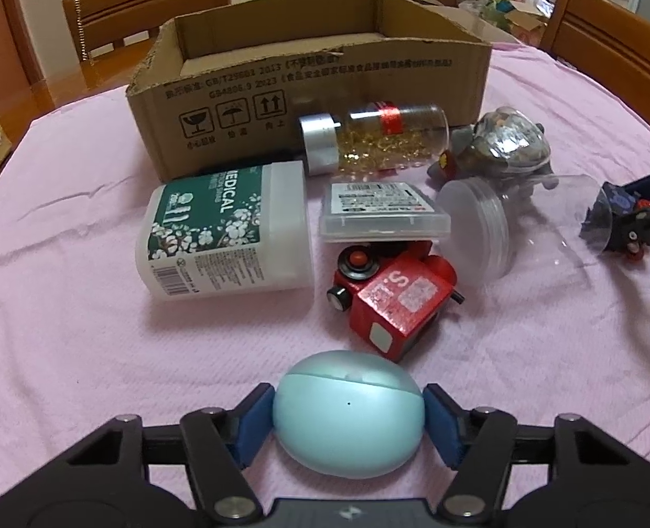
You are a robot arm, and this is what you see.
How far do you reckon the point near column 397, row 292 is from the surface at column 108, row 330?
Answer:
Estimated: 15.0cm.
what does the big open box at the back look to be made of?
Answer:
It looks like brown corrugated cardboard.
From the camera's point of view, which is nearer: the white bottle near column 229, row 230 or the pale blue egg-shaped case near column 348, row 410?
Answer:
That would be the pale blue egg-shaped case.
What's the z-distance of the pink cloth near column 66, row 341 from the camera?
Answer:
Roughly 18.1cm from the viewpoint.
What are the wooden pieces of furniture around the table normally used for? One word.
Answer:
Sitting
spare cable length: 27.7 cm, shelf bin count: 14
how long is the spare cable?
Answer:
The spare cable is 27.7 cm long.
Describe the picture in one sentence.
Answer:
A gripper holds a pale blue-green egg-shaped case over a table with a pink cloth, with a white bottle, a red toy-like object, clear containers and an open cardboard box behind it.
